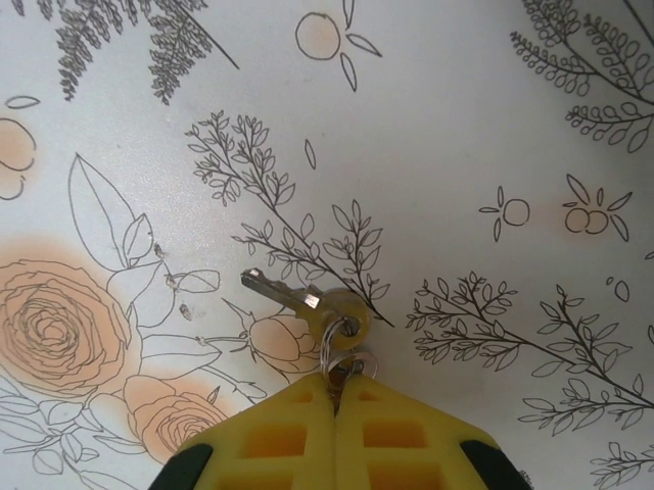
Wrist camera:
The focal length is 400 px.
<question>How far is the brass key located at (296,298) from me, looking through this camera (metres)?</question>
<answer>~0.090 m.</answer>
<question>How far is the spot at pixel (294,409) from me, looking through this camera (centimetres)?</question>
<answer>~7.5 cm.</answer>
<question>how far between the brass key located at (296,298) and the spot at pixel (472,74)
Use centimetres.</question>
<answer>~5.8 cm.</answer>
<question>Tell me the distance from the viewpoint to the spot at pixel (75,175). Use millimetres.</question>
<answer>~83 mm.</answer>
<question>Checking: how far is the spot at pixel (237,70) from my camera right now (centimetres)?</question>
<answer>~7.6 cm.</answer>
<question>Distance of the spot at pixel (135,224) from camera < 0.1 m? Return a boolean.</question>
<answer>True</answer>
